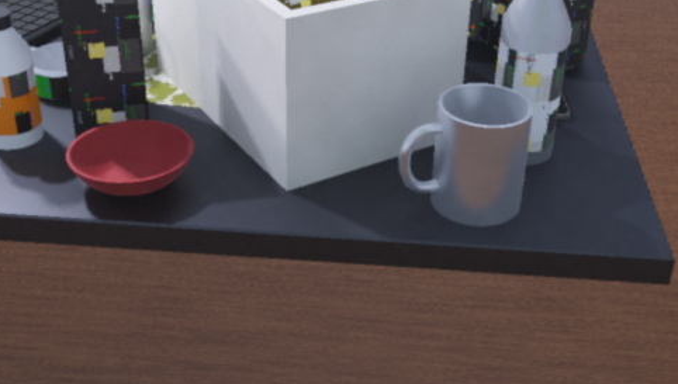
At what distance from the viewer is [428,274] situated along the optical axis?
87.70 inches

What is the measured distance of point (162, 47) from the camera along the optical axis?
3.420ft

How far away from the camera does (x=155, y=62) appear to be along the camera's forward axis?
42.72 inches

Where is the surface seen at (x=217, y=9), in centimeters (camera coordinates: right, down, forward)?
(-11.5, -17.3, 88.4)

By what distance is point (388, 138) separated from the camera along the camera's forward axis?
900mm

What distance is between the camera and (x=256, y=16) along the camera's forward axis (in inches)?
32.06

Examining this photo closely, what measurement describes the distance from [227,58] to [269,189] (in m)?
0.14

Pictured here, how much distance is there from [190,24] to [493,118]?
0.33 meters

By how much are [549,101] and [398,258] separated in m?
0.21

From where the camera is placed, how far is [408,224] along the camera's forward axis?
820 mm

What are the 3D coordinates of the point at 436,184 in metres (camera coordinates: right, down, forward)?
(0.087, -0.006, 0.825)

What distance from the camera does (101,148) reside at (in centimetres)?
88.8

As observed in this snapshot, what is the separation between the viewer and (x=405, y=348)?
2.02 metres

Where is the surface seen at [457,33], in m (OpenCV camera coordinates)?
(0.114, -0.152, 0.882)

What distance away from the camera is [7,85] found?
880mm
